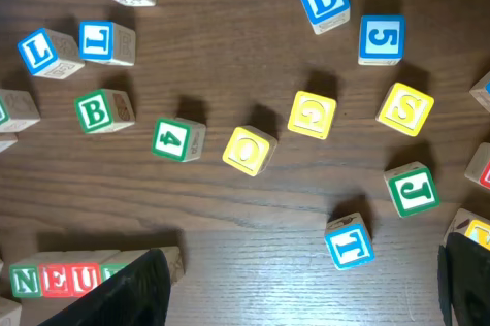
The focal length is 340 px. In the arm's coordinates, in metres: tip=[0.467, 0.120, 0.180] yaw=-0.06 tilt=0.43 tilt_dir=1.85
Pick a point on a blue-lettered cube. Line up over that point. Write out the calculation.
Blue-lettered cube: at (47, 50)
Spot straight below the gripper: (330, 183)
Error right in the image ≈ -0.231 m
Error up in the image ≈ 0.110 m
Image right, in the arm's axes = (cos(yaw), sin(yaw)) = (cos(-0.06), sin(-0.06)) = (0.998, -0.060)
Image up, in the arm's axes = (-sin(yaw), cos(yaw)) = (0.060, 0.998)
Move = error right × image right + error up × image up = -0.231 × (0.998, -0.060) + 0.110 × (0.060, 0.998) = (-0.224, 0.124) m
New position = tip + move = (0.467, 0.120) + (-0.224, 0.124) = (0.243, 0.244) m
Length of the move = √((-0.224)² + 0.124²) = 0.256 m
Lined up to begin with (within 0.02 m)? 0.256 ≥ 0.02, so no
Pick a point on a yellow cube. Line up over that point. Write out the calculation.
Yellow cube: at (314, 107)
Spot straight below the gripper: (330, 183)
Error right in the image ≈ -0.011 m
Error up in the image ≈ 0.060 m
Image right, in the arm's axes = (cos(yaw), sin(yaw)) = (cos(-0.06), sin(-0.06)) = (0.998, -0.060)
Image up, in the arm's axes = (-sin(yaw), cos(yaw)) = (0.060, 0.998)
Move = error right × image right + error up × image up = -0.011 × (0.998, -0.060) + 0.060 × (0.060, 0.998) = (-0.007, 0.061) m
New position = tip + move = (0.467, 0.120) + (-0.007, 0.061) = (0.460, 0.181) m
Length of the move = √((-0.007)² + 0.061²) = 0.061 m
Lined up to begin with (within 0.02 m)? 0.061 ≥ 0.02, so no
